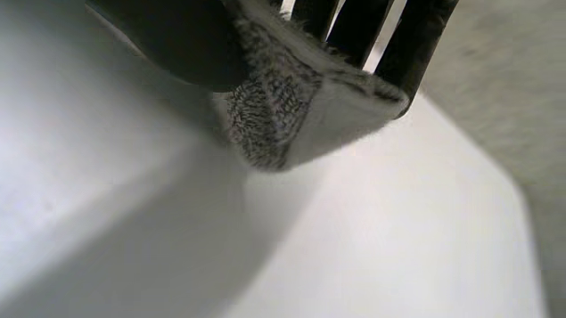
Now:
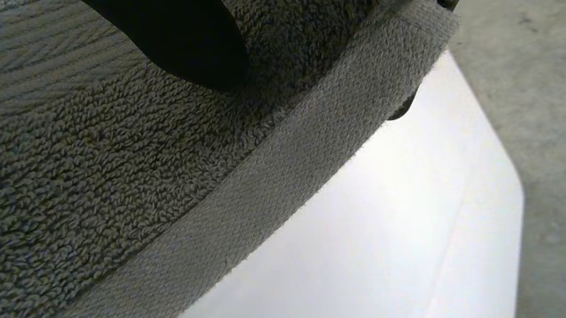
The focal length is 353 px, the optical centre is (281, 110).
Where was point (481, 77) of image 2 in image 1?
[452, 104]
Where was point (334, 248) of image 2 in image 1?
[367, 271]
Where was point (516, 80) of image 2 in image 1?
[480, 100]
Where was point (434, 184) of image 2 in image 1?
[437, 203]
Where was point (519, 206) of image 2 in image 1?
[521, 208]
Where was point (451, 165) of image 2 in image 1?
[447, 184]
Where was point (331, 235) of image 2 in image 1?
[361, 261]
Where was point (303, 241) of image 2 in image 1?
[340, 269]
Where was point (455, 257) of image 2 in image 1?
[473, 263]
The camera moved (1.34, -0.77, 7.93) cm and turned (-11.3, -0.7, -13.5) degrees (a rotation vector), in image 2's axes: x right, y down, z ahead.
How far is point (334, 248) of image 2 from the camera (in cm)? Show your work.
Same point in image 1: (367, 271)
Lens distortion: small
Corrected for the turn = (367, 271) rotated by (11.3, 0.7, 13.5) degrees = (336, 208)
Parallax in y = 208 - 248 = -40 px
Pixels from centre = 208 - 110 = 98 px
Depth = (focal length · move down - pixels from centre · move ahead) / parallax = (353 · (-0.77) - 98 · 7.93) / (-40) = (-271.81 - 777.14) / (-40) = -1048.95 / (-40) = 26.2 cm
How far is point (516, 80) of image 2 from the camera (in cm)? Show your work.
Same point in image 1: (480, 100)
Lens distortion: small
Corrected for the turn = (480, 100) rotated by (11.3, 0.7, 13.5) degrees = (493, 78)
Parallax in x = 493 - 516 = -23 px
Pixels from centre = 493 - 281 = 212 px
Depth = (focal length · move right - pixels from centre · move ahead) / parallax = (353 · 1.34 - 212 · 7.93) / (-23) = (473.02 - 1681.16) / (-23) = -1208.14 / (-23) = 52.5 cm
